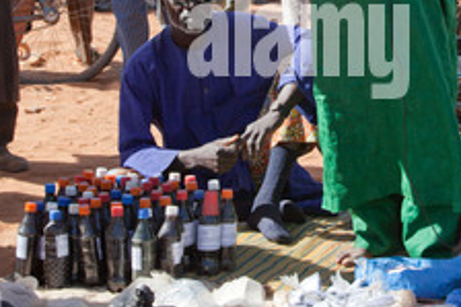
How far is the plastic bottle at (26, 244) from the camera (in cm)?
466.8
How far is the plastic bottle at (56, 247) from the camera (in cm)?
464.5
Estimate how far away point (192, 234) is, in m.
4.832
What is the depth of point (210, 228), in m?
4.785
